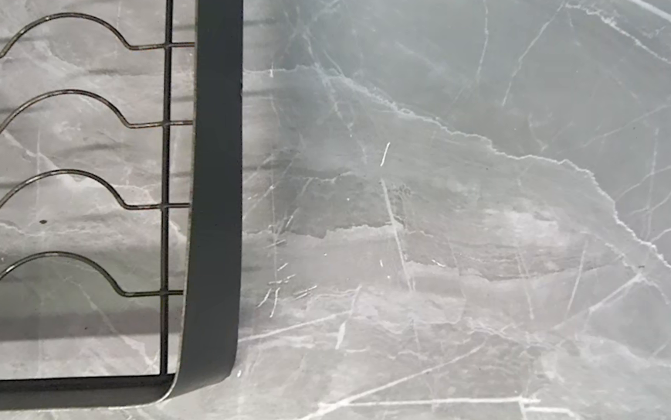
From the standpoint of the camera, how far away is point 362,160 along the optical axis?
0.260 meters

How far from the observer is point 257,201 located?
0.869 ft

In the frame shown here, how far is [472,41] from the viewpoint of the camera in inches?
10.34

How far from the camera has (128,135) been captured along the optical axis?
271mm

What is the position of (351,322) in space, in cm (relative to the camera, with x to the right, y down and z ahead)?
(0.9, 5.0, 24.8)

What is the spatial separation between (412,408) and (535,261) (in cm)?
8.7

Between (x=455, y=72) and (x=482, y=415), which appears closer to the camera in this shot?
(x=482, y=415)

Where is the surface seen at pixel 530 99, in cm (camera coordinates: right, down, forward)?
(10.0, -5.2, 25.3)

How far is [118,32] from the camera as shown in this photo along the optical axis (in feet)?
0.912

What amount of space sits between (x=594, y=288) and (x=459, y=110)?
0.104 m

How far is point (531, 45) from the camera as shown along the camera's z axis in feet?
0.846

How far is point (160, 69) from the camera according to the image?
27.4 centimetres

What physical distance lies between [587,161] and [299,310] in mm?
157

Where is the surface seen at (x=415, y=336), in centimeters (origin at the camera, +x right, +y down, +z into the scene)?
(3.9, 5.5, 24.2)

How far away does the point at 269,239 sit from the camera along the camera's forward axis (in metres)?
0.261

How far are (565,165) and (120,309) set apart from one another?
0.737 ft

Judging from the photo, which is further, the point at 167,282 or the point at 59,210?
the point at 59,210

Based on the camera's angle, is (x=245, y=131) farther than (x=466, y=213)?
Yes

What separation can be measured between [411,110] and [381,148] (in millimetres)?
25

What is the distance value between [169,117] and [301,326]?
0.115 meters

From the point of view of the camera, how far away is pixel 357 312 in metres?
0.248
